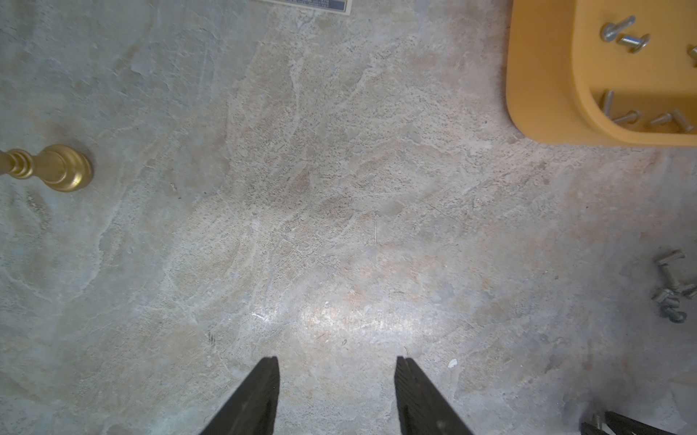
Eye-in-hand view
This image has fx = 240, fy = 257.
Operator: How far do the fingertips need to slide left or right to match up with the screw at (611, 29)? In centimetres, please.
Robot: right by 20.1 cm
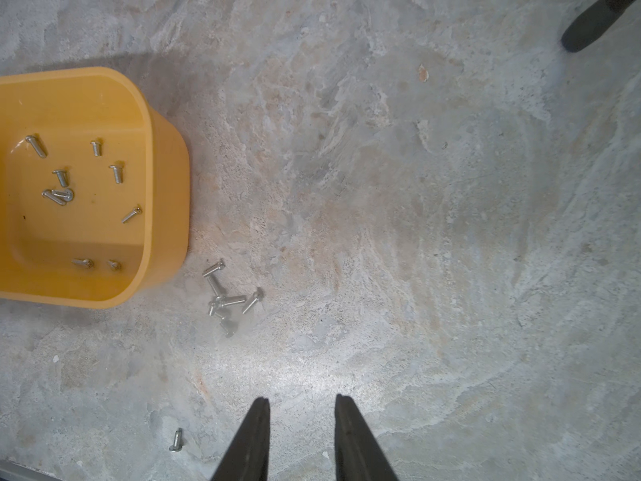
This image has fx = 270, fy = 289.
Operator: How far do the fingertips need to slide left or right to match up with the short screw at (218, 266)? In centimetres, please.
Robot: left by 8.1 cm
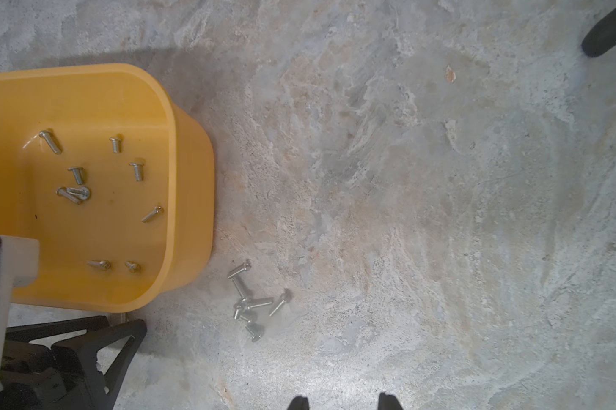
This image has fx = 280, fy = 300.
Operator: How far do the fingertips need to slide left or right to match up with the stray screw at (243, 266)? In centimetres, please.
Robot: left by 9.1 cm
